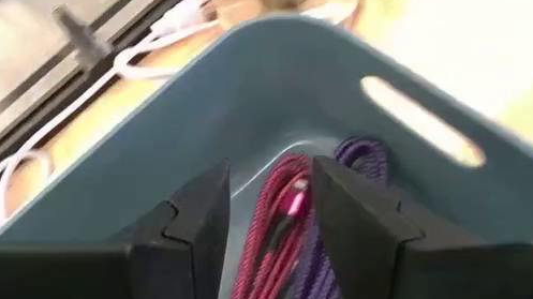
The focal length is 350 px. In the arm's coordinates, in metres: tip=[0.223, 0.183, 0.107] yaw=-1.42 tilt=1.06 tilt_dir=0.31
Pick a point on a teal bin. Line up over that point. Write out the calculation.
Teal bin: pixel (454, 184)
Spot straight below the gripper: (301, 239)
Offset right in the image ≈ 0.059 m
Offset up in the image ≈ 0.003 m
Image right, in the arm's axes = (cos(yaw), sin(yaw)) = (cos(-1.42), sin(-1.42)) = (0.150, -0.989)
Image up, in the arm's axes = (-sin(yaw), cos(yaw)) = (0.989, 0.150)
Move = offset right × image right + offset up × image up = 0.059 × (0.150, -0.989) + 0.003 × (0.989, 0.150) = (0.012, -0.058) m
Target = tip + move = (0.223, 0.183) + (0.012, -0.058) = (0.235, 0.125) m
Distance to move = √(0.012² + (-0.058)²) = 0.059 m
Lined up to begin with (within 0.02 m)? 0.059 ≥ 0.02, so no
